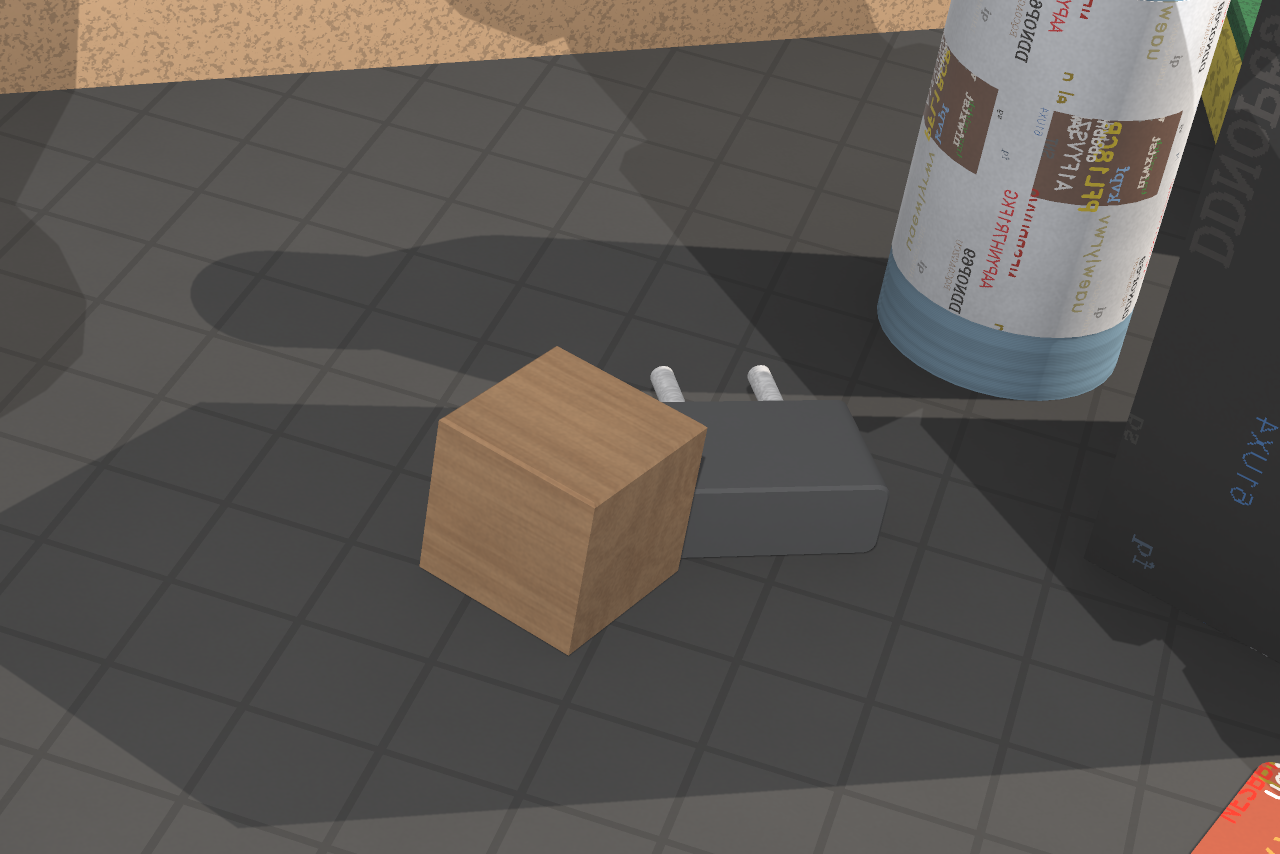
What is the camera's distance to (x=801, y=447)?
46.1 centimetres

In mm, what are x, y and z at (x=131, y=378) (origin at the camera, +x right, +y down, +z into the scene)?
(-92, -9, 473)

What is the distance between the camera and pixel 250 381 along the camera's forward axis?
47.8 centimetres

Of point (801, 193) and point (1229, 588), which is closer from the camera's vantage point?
point (1229, 588)

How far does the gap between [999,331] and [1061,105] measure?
5.0 centimetres

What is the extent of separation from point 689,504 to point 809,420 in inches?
1.46

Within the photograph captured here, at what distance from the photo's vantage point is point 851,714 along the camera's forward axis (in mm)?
428

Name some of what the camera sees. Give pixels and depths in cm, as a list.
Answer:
- block (560, 497): 41.5 cm

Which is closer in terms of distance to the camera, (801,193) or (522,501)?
(522,501)

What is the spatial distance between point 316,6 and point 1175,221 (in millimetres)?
195

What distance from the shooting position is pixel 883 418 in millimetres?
500

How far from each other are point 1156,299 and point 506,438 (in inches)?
7.34

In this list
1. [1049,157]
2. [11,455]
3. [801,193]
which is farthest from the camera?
[801,193]

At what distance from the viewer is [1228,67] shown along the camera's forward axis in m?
0.608

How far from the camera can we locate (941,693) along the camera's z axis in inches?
17.18

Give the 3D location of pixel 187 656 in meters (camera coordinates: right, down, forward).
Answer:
(-0.072, 0.036, 0.415)

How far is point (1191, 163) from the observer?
604 mm

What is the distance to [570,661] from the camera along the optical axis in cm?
42.9
